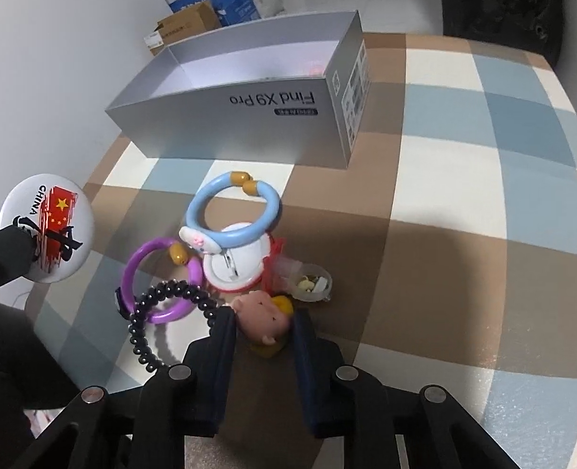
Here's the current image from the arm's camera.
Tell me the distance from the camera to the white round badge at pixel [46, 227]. Maybe 80mm.
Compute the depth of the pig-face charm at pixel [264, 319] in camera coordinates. Somewhere near 110mm.
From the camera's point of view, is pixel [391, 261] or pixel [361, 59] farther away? That would be pixel [361, 59].
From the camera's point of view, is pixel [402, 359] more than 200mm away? no
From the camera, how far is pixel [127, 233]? 194mm.
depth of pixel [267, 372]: Maybe 121mm.
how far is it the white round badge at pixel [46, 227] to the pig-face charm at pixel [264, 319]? approx 92mm
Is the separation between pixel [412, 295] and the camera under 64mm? no
